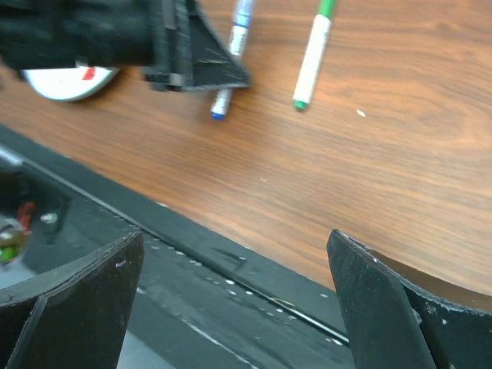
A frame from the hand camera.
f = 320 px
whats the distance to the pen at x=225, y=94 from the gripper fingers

0.235 meters

